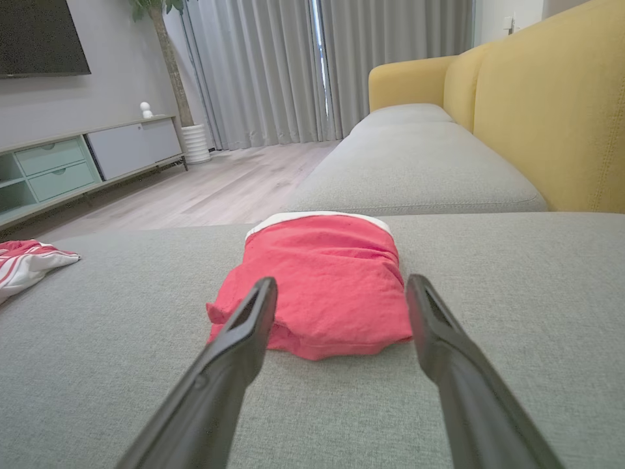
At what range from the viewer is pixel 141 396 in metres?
0.229

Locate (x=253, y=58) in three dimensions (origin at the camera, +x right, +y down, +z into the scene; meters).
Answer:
(-0.629, -1.898, 3.651)

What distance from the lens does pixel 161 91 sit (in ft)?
10.967

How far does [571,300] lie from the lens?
241mm

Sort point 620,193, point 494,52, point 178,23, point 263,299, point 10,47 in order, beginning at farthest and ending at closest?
point 178,23, point 10,47, point 494,52, point 620,193, point 263,299

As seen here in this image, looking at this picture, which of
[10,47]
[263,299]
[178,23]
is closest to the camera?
[263,299]

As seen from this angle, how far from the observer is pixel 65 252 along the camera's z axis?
1.557 ft

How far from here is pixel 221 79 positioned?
12.535 feet

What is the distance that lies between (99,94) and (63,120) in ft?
1.376

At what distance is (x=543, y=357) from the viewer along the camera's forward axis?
198mm

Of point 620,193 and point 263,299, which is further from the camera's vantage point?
point 620,193

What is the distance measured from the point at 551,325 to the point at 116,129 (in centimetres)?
281.5

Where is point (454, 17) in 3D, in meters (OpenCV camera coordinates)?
(1.337, -2.053, 3.041)

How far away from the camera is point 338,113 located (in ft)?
11.981

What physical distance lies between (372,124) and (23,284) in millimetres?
1570

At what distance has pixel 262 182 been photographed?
2.379 metres

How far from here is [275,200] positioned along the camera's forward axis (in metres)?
1.943

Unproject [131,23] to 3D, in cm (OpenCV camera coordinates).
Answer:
(-159.3, -186.0, 301.9)

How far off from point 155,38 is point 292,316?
393.0 centimetres

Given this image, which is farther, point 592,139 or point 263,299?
point 592,139

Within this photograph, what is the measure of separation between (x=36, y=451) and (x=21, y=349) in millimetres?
133

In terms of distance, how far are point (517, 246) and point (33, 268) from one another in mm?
590

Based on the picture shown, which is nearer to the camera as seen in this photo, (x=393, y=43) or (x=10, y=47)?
(x=10, y=47)
